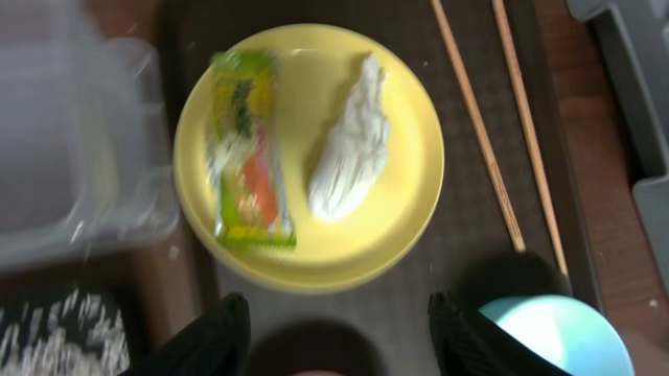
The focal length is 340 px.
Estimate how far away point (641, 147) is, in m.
0.286
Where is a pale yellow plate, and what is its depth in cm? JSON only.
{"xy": [349, 250], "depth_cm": 24.7}
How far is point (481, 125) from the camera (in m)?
0.271
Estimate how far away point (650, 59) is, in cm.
25.8
